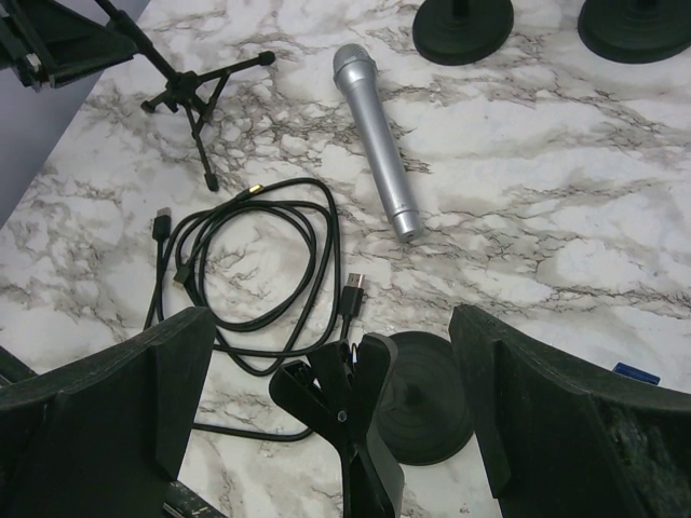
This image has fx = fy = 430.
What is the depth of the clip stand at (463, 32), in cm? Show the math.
True span ≈ 10.5 cm
Opposite edges: (412, 32), (510, 32)
Span in the image = 510 - 412 = 98 px
Depth = focal length * true span / span in the image = 430 * 10.5 / 98 = 46.1 cm
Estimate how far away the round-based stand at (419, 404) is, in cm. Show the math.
True span ≈ 10.8 cm
Opposite edges: (401, 332), (434, 463)
Span in the image = sqrt((434 - 401)^2 + (463 - 332)^2) = 135 px
Depth = focal length * true span / span in the image = 430 * 10.8 / 135 = 34.4 cm
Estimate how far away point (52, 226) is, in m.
0.568
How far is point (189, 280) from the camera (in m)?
0.462
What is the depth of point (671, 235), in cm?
34.7
